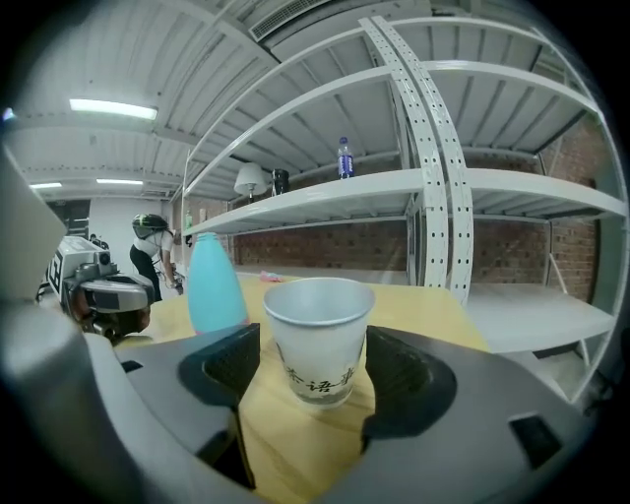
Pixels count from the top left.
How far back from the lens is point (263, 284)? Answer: 42.4 centimetres
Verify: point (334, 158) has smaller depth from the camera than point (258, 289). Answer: no
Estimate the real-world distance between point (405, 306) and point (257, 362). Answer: 25.9 centimetres
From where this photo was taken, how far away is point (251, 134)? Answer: 58.1 centimetres
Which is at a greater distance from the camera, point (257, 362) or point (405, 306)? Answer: point (405, 306)
